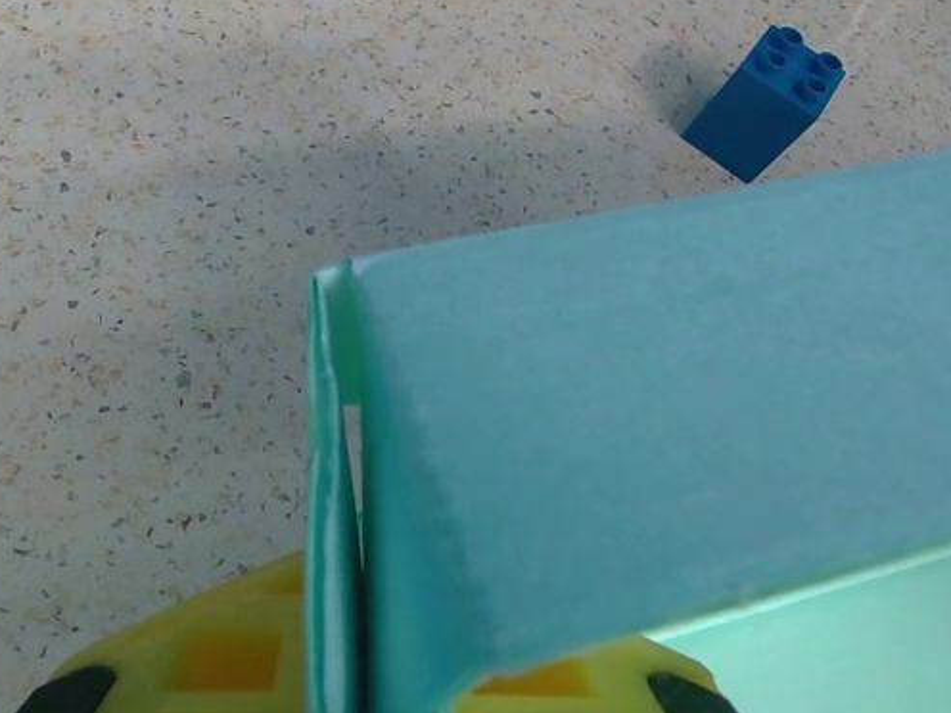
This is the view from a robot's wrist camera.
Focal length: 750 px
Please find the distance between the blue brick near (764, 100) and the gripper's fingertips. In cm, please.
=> roughly 24 centimetres
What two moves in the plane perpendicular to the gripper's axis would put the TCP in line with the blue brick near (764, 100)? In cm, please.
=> 13 centimetres right, 2 centimetres up
